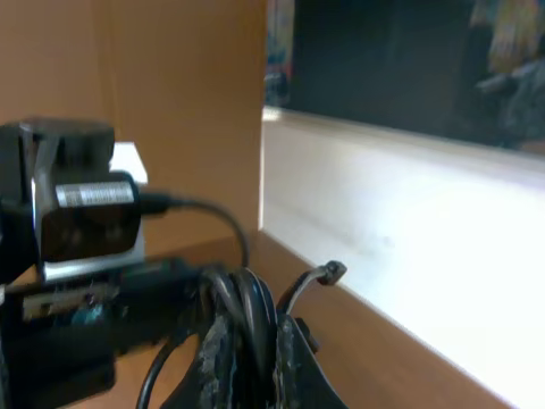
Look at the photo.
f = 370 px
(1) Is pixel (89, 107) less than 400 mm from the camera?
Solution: no
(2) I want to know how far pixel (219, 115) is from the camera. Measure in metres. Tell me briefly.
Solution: Along the camera's viewing axis, pixel (219, 115) is 0.998 m out.
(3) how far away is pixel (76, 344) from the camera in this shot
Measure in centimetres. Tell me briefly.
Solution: From the lens, pixel (76, 344) is about 19.6 cm away.
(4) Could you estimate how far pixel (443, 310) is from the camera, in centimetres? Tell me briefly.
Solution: Pixel (443, 310) sits 68.9 cm from the camera.
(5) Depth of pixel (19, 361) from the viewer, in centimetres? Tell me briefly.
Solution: From where the picture was taken, pixel (19, 361) is about 18.0 cm away.
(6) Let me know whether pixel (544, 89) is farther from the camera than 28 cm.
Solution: yes
